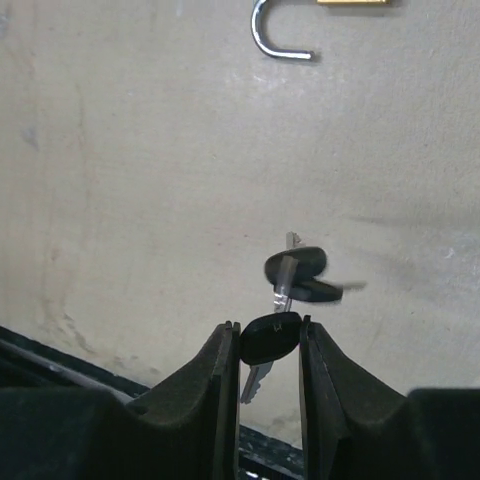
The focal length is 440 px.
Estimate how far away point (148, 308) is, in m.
0.304
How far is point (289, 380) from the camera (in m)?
0.272
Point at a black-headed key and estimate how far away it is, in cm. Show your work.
Location: (271, 343)
Endpoints: (269, 315), (272, 361)
Span in the image = √((272 − 269)² + (361 − 315)²) = 46 px
Actual span ≈ 1.6 cm
Distance from the camera = focal length × actual span / span in the image = 440 × 1.6 / 46 = 15.3 cm
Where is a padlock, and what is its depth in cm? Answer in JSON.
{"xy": [286, 35], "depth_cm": 20.4}
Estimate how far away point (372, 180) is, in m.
0.210
